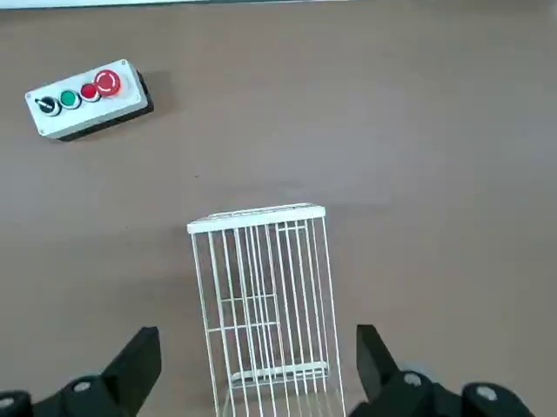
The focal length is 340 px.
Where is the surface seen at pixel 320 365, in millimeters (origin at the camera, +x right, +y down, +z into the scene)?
(75, 286, 616)

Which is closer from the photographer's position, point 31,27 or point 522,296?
point 31,27

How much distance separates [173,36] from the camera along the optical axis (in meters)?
0.585

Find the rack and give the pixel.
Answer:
[261, 295]

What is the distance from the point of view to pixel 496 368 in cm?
63.0

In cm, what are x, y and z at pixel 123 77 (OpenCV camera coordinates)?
(-24.3, -20.6, 52.1)

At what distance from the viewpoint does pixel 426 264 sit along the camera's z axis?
2.023 ft

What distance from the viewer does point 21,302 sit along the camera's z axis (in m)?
0.597

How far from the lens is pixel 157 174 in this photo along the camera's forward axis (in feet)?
1.952

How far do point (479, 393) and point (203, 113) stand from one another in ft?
1.903

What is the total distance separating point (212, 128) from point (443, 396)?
0.561 m

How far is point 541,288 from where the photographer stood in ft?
2.052

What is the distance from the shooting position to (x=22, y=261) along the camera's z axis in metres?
0.594

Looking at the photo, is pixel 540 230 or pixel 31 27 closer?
pixel 31 27

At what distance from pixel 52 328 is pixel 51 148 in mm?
324

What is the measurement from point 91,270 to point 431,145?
65.1cm

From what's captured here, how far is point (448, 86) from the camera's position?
1.978 ft
